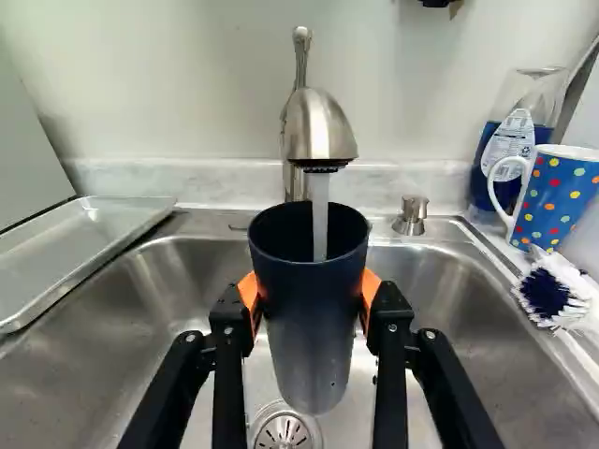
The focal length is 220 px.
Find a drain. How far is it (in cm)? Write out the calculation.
Location: (279, 427)
Endpoints: (253, 424), (316, 424)
Span in pixels = 316 - 253 = 63 px
True span ≈ 9.8 cm
Distance = focal length * true span / span in pixels = 220 * 9.8 / 63 = 34.2 cm
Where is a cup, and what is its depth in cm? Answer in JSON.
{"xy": [560, 173], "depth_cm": 26.9}
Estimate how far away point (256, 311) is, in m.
0.143
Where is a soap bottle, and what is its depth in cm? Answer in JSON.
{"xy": [525, 114], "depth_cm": 31.9}
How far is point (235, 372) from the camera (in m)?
0.102
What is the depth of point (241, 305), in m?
0.125
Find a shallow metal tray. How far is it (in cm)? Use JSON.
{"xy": [54, 250], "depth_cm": 41.4}
